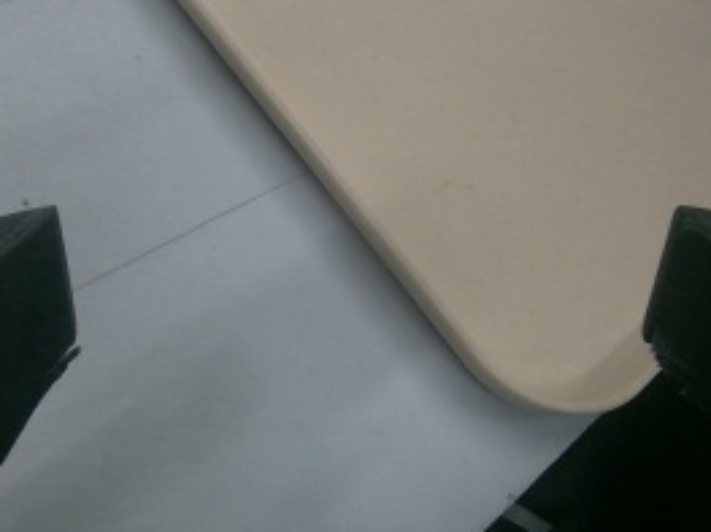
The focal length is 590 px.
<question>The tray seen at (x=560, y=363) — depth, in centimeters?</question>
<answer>About 17.7 cm.</answer>
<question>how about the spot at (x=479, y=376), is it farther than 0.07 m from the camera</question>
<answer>yes</answer>
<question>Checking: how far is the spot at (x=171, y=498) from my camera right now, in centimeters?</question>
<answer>I'd say 13.8 cm.</answer>
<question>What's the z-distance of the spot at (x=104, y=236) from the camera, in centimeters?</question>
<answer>15.7 cm, roughly.</answer>
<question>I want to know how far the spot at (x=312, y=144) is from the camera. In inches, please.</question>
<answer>It's about 6.9 in away.</answer>
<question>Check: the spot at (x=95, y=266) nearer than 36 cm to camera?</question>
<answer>yes</answer>
